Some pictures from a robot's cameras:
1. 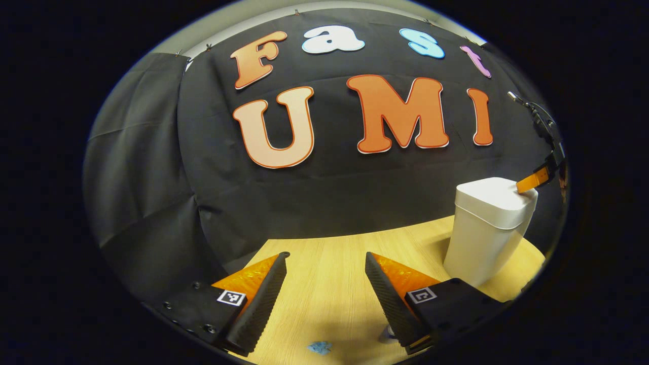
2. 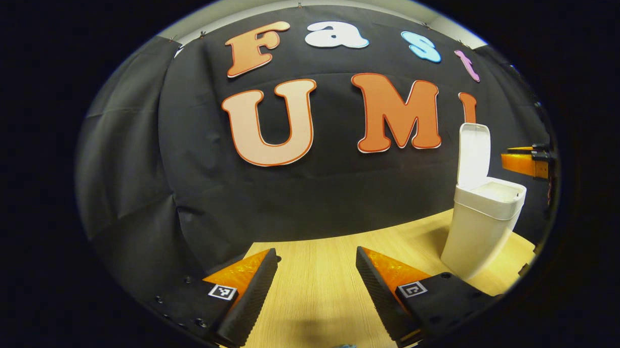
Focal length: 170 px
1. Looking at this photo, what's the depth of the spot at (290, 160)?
Approximately 51.3 centimeters.
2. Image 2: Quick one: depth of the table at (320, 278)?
Roughly 40.9 centimeters.
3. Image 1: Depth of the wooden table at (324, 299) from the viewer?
Approximately 34.3 centimeters.
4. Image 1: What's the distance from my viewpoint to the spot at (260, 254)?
Close to 60.2 centimeters.
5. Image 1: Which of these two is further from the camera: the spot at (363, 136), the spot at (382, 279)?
The spot at (363, 136) sits farther back.
